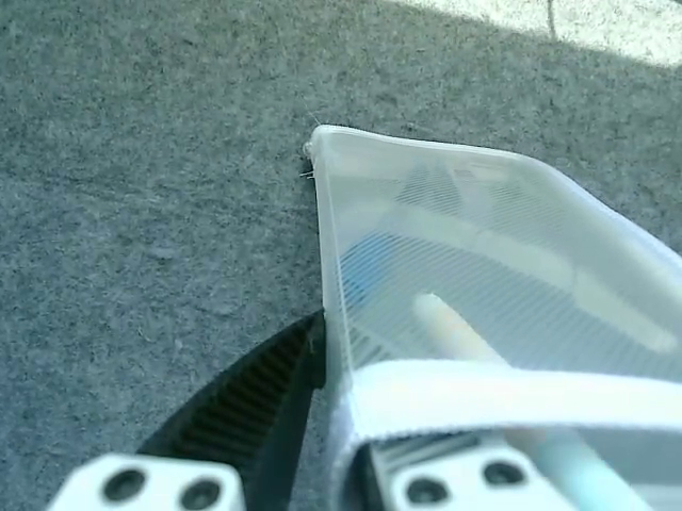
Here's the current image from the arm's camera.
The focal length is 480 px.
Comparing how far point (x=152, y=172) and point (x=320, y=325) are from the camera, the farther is point (x=152, y=172).
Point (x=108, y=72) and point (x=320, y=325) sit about 22.2 centimeters from each other.
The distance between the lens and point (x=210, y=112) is 27.6 centimeters.
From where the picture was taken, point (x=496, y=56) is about 28.3 centimeters away.
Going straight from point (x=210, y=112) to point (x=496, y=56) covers 16.9 centimeters.
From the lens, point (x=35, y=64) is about 27.3 centimeters away.
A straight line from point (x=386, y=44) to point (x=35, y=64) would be 20.0 centimeters long.
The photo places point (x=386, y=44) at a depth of 28.0 centimeters.
